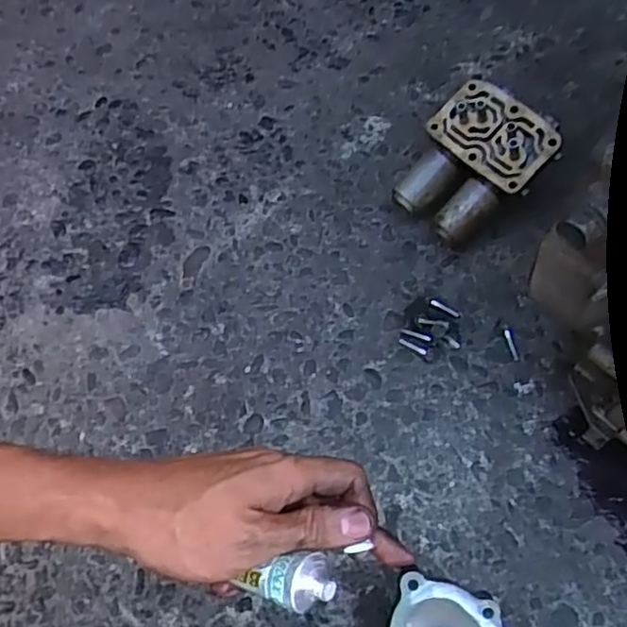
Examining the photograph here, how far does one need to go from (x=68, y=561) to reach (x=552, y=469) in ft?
1.171

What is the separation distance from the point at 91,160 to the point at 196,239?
0.147m

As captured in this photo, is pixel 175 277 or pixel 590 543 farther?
pixel 175 277

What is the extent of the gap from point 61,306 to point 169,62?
303 mm

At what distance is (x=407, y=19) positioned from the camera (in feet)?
2.451

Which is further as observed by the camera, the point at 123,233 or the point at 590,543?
the point at 123,233

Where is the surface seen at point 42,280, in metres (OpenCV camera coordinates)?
(-0.240, -0.029, 0.591)

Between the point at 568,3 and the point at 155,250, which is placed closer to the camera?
the point at 155,250

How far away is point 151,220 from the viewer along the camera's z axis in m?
0.620

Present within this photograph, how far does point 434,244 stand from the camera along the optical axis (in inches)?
23.45

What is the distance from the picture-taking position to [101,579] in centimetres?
46.8

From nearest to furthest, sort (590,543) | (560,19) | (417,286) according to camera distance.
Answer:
(590,543) < (417,286) < (560,19)

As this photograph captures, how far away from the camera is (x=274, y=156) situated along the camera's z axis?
2.147ft

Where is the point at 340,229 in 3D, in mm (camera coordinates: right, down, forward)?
(25, -76, 611)

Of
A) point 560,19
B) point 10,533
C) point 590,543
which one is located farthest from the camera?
point 560,19

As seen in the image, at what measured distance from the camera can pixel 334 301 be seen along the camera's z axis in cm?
57.1

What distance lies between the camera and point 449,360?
54.0 cm

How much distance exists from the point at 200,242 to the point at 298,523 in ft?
1.075

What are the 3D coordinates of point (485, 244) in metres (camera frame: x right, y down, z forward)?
(0.153, -0.062, 0.594)

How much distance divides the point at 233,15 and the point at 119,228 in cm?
30.6

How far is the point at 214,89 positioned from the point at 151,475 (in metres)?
0.481

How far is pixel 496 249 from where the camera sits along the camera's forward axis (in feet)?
1.944

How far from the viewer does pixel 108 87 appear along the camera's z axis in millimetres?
701
